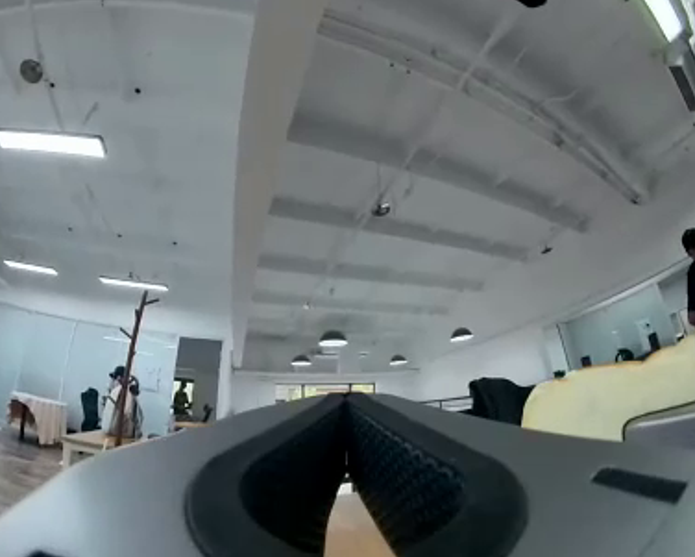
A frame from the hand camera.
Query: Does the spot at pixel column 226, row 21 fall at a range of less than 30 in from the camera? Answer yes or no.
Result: No.
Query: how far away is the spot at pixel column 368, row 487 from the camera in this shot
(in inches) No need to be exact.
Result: Around 3 in.
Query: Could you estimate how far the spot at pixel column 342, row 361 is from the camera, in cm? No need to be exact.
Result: It's 675 cm away.
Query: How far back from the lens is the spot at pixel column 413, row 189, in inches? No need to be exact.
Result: Roughly 146 in.
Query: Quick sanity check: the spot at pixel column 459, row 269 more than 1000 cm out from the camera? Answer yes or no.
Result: No.
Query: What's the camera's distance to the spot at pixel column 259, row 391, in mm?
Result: Looks like 5876 mm.
